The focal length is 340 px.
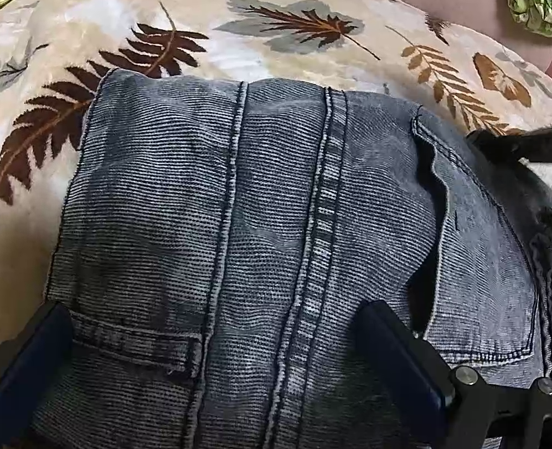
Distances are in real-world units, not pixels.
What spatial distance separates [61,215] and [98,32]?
0.12 m

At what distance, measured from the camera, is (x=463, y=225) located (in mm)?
133

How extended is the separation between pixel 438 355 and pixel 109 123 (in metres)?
0.14

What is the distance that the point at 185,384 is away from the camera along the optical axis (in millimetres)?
82

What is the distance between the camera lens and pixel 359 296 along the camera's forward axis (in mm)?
108

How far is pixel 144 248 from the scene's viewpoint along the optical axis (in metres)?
0.10

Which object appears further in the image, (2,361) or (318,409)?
(318,409)

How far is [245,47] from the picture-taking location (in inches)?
8.87

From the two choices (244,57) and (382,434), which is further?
(244,57)

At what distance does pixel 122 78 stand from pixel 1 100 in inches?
3.43

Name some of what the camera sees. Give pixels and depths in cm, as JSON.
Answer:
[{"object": "leaf-patterned blanket", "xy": [158, 8], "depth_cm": 22.2}]

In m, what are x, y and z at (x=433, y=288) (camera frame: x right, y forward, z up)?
(0.058, 0.113, -0.023)

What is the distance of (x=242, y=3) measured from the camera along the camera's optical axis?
0.911ft

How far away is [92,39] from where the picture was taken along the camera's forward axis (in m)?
0.15

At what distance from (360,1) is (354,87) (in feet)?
0.76

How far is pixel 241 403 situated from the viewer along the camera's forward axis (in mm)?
83

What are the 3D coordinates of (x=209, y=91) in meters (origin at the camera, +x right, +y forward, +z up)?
(-0.024, 0.121, 0.051)

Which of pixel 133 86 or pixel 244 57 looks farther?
pixel 244 57
